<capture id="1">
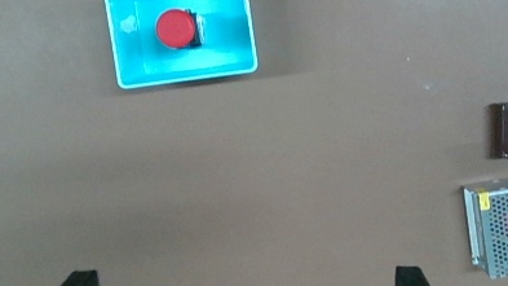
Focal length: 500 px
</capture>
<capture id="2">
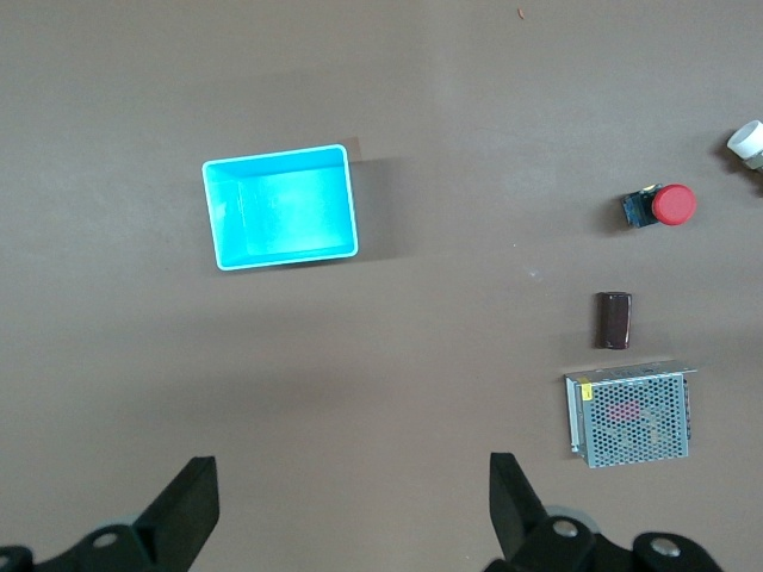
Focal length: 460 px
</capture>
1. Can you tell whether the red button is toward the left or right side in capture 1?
left
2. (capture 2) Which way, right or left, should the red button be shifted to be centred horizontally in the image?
left
